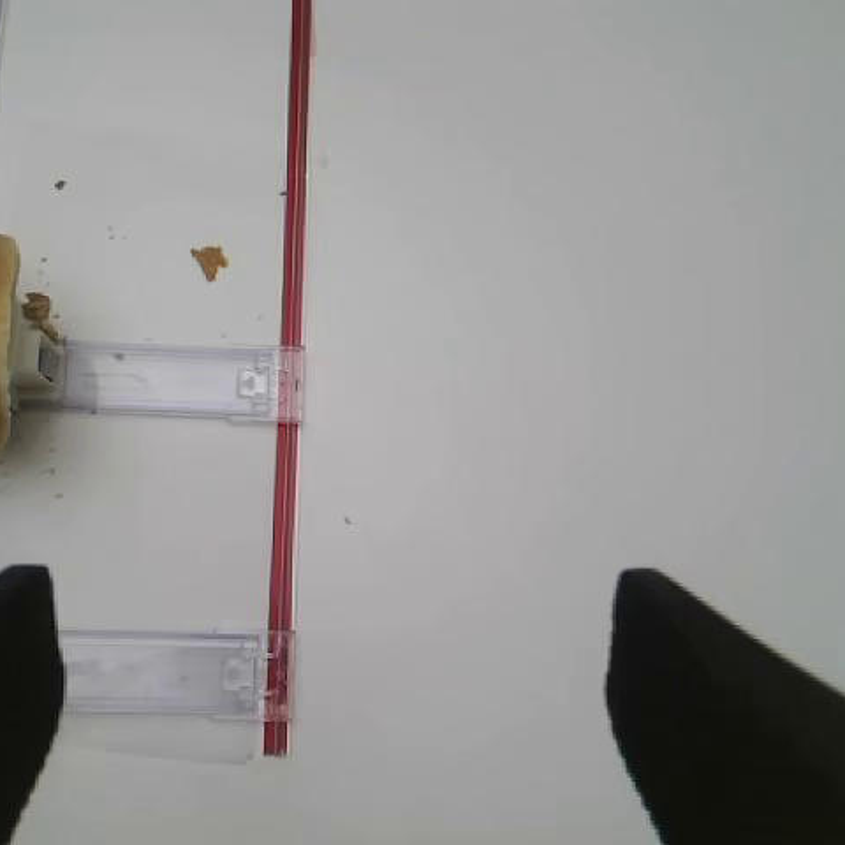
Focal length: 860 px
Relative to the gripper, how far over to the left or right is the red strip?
left by 23mm

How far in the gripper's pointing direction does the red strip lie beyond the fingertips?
236mm

